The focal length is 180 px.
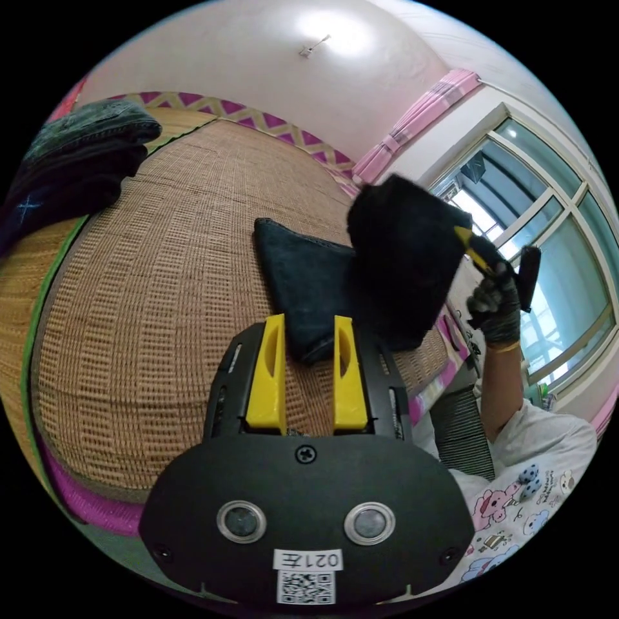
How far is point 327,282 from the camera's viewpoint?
1.374ft

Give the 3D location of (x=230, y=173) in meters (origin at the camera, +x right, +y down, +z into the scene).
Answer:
(-0.294, -0.509, 0.495)

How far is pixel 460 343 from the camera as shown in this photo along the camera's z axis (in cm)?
104.5

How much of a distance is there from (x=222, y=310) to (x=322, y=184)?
1.147 m

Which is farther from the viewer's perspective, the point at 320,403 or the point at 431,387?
the point at 431,387

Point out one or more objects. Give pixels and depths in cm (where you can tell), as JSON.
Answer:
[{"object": "ceiling lamp", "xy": [317, 32]}, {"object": "window", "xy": [541, 212]}, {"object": "lifted dark blue jeans", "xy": [400, 258]}, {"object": "woven mat", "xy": [180, 258], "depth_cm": 26.3}]

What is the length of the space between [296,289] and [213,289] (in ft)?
0.509

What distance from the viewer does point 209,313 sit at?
257mm

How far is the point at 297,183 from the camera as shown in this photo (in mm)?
775

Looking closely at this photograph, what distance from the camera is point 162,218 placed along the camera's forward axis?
26.7 centimetres

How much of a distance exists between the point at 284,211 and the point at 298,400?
55.0cm

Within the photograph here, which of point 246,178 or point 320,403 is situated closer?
point 320,403

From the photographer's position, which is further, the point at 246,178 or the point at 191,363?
the point at 246,178

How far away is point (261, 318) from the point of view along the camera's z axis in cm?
30.7

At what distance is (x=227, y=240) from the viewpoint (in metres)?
0.348

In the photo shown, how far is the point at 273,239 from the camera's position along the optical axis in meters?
0.388

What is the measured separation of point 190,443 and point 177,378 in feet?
0.274

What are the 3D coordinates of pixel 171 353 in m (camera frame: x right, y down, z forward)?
(-0.187, 0.051, 0.197)
